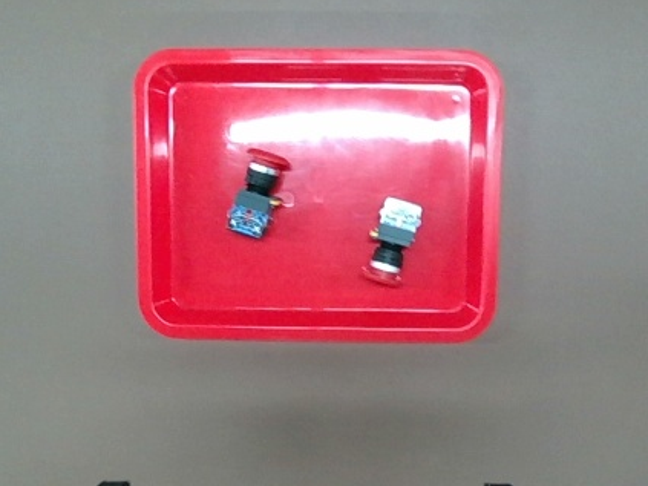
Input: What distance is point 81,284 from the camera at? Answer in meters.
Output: About 0.588 meters.
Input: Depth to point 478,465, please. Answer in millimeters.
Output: About 577 millimeters.
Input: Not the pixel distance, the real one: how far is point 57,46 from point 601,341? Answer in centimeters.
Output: About 59.2 centimeters.
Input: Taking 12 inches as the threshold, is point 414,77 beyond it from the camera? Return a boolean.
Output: True
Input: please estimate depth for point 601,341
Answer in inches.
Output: About 22.2 inches.
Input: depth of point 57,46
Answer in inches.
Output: About 22.7 inches.
